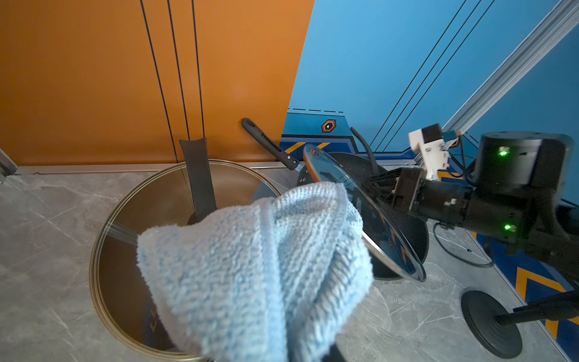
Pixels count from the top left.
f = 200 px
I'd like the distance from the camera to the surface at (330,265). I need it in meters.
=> 0.068 m
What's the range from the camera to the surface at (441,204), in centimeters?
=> 29.0 cm
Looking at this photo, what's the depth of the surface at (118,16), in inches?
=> 12.3 in
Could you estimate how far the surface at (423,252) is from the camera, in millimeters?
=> 415 mm
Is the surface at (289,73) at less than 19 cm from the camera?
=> No
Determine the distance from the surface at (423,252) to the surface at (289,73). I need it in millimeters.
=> 451 mm
